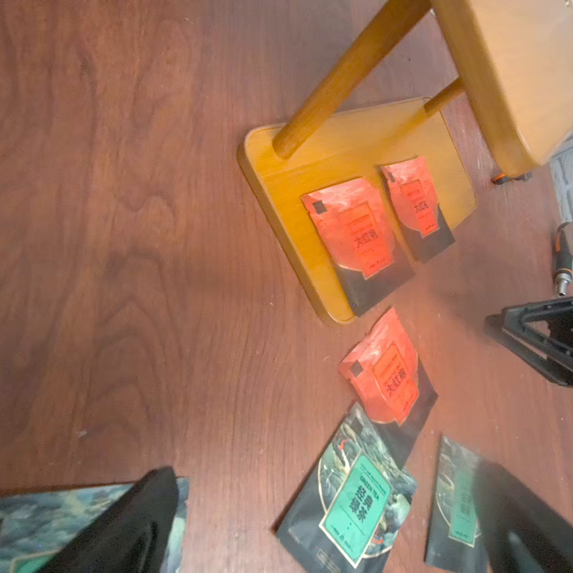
1. Straight-line distance, gripper fingertips to the end green bag at (1, 526)? (in centimetres)
12.2 centimeters
